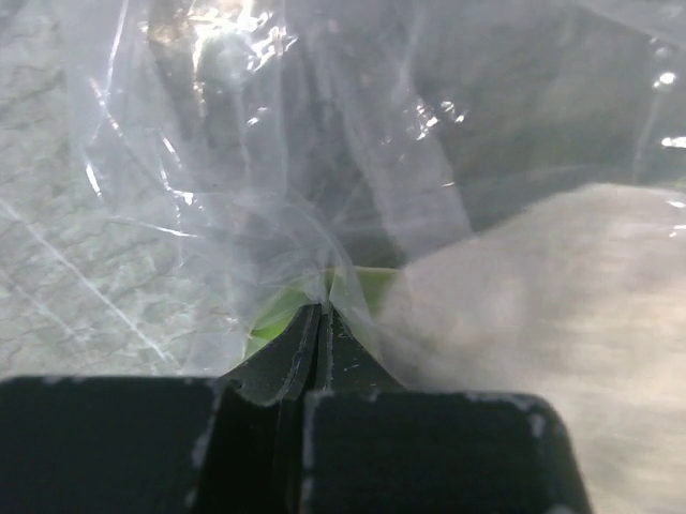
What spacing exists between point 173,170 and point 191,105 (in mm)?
21

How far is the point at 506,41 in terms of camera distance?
0.370ft

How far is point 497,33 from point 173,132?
0.095 meters

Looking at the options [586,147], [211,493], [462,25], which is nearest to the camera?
[211,493]

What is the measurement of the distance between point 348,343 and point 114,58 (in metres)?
0.097

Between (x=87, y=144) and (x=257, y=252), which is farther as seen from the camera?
(x=257, y=252)

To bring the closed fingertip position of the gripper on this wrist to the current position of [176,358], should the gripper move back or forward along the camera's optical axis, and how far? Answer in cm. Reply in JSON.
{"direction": "forward", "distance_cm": 2.3}

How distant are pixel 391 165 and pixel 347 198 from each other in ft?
0.057

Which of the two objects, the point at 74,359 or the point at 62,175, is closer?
the point at 62,175

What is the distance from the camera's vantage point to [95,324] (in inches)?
6.32

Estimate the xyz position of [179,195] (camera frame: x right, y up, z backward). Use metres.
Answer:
(-0.051, 0.020, -0.133)

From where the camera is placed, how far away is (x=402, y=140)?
127 millimetres

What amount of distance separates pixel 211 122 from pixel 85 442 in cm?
10.7

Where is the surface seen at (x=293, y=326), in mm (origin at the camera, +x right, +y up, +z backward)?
(-13, -18, -115)

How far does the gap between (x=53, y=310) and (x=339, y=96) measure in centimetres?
13.1

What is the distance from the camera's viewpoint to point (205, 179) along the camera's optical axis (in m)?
0.130

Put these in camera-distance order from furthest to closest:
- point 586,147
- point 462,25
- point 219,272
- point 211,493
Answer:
point 219,272 → point 586,147 → point 462,25 → point 211,493

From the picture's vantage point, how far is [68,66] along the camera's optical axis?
0.364ft

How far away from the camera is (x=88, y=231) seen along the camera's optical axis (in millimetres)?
138

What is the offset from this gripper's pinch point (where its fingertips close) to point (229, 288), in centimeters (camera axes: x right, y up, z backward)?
(-3.5, 0.7, -0.5)

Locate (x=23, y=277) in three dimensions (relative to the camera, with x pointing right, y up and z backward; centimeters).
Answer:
(-11.3, -0.6, -14.7)

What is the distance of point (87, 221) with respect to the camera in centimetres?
13.6

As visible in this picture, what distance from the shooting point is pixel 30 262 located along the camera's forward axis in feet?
0.471

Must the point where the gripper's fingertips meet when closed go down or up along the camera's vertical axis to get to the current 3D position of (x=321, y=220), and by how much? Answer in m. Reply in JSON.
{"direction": "up", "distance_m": 0.031}

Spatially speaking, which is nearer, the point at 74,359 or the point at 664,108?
the point at 664,108

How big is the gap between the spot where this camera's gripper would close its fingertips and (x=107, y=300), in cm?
8.1

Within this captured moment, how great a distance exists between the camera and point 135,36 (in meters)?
0.108
